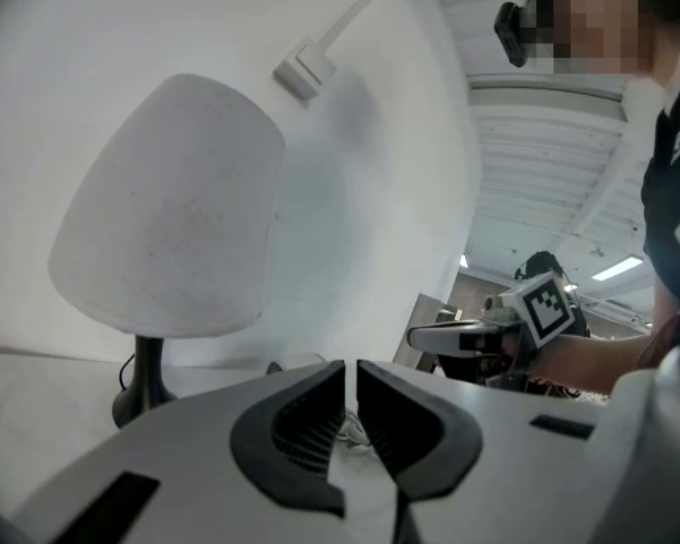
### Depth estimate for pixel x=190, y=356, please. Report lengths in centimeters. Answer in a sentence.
In camera coordinates, pixel x=190, y=356 has a depth of 29.8 centimeters.

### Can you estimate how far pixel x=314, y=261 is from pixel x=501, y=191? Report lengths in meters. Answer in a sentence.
The direct distance between pixel x=501, y=191 and pixel x=314, y=261 works out to 2.769 meters.

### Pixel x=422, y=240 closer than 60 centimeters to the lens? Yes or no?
No.

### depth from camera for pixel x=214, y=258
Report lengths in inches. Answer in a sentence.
In camera coordinates, pixel x=214, y=258 has a depth of 4.7 inches.

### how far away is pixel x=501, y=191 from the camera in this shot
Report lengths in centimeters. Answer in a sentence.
Relative to the camera, pixel x=501, y=191 sits at a depth of 197.0 centimeters.

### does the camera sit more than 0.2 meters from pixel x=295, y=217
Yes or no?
Yes.

